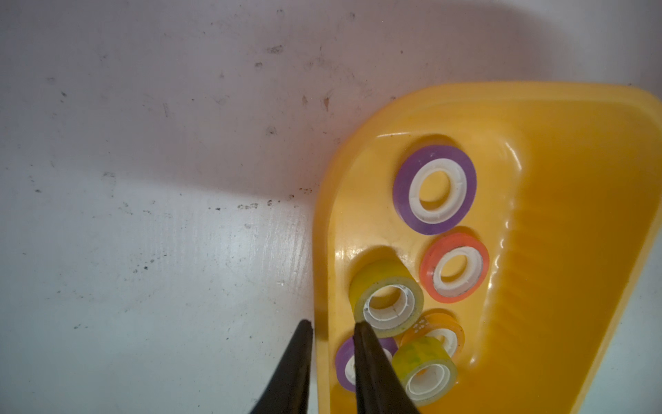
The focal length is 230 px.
<question>What's the sideways correction so the jaws line up with the purple roll at (433,158)?</question>
<answer>6.1cm to the right.</answer>
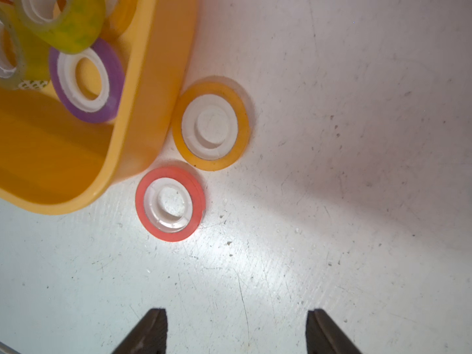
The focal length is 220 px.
<question>What's the sideways correction so the jaws line up with the yellow roll at (70,32)?</question>
<answer>10.5cm to the left.</answer>
